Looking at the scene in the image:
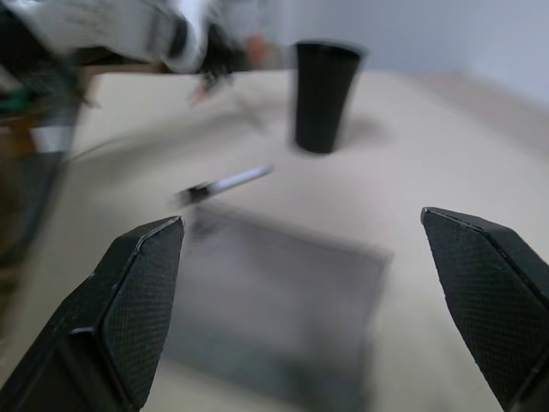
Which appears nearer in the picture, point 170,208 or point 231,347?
point 231,347

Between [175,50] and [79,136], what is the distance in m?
0.182

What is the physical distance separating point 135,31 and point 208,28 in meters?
0.095

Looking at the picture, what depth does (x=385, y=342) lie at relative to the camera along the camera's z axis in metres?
0.212

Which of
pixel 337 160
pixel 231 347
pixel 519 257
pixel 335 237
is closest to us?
pixel 519 257

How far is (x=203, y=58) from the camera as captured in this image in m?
0.370

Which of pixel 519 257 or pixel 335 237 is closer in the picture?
pixel 519 257

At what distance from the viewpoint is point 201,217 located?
0.305 m

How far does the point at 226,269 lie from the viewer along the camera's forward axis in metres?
0.257

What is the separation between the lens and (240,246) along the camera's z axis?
277mm

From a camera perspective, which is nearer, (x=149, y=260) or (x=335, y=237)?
(x=149, y=260)

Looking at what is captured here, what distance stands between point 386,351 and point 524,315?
0.164 metres

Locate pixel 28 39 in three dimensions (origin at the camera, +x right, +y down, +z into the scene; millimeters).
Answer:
(-182, -125, 252)

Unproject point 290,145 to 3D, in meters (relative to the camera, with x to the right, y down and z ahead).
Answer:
(0.025, -0.076, 0.429)

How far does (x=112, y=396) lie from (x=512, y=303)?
0.253 feet

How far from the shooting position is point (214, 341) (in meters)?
0.206

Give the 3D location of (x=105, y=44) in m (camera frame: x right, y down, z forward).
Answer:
(-0.137, -0.135, 0.280)

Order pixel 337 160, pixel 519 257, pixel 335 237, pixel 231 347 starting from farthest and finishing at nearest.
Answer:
pixel 337 160
pixel 335 237
pixel 231 347
pixel 519 257

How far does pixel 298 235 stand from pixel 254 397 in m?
0.138

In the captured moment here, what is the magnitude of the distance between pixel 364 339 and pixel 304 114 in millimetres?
246

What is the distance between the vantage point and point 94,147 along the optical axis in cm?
39.3

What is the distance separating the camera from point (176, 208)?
314 millimetres

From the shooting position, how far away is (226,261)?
0.264 metres
